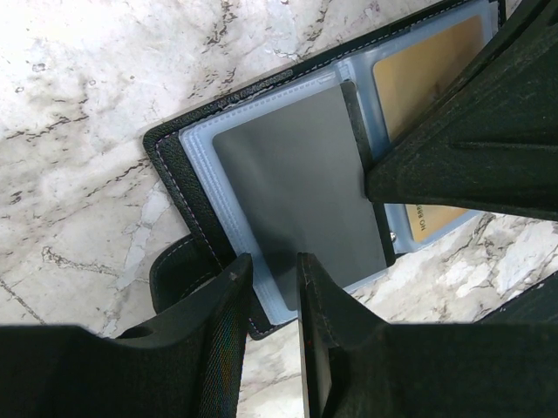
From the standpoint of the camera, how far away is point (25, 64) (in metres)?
0.11

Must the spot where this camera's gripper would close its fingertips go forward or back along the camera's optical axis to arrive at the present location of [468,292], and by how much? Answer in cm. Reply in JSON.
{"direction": "forward", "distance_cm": 7.4}

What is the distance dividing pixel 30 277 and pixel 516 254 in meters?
0.25

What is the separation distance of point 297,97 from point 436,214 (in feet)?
0.29

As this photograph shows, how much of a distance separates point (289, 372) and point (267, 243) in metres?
0.08

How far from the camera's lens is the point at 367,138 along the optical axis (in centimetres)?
15.0

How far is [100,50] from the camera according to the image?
0.12 m

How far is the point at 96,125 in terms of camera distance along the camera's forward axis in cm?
12.3

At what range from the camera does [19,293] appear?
13.1 cm

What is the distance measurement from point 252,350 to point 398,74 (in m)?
0.14

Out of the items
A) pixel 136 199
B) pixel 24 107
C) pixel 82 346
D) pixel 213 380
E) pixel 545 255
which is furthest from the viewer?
pixel 545 255

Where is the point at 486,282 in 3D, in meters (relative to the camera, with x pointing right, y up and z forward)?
(0.128, -0.046, 0.227)

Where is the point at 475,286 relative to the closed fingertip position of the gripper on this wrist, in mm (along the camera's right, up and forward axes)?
(122, -27, 76)

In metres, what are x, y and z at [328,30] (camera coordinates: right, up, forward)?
(0.018, 0.066, 0.140)

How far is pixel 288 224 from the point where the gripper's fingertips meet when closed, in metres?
0.01

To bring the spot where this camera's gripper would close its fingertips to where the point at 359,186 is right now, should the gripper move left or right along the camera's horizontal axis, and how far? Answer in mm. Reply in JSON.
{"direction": "right", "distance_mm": 35}

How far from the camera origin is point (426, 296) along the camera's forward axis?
0.691ft

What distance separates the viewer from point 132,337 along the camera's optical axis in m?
0.07

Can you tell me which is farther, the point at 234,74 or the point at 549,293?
the point at 549,293

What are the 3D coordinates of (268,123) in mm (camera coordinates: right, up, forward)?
(-4, 30, 135)

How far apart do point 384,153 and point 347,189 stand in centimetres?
2.1

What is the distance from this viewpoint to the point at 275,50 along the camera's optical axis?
13.6cm

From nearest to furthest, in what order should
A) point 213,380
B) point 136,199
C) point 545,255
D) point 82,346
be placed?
point 82,346 < point 213,380 < point 136,199 < point 545,255

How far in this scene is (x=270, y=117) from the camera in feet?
0.44

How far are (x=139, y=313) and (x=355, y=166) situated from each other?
0.10 metres

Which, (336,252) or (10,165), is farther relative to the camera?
(336,252)

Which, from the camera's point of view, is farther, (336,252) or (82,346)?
(336,252)
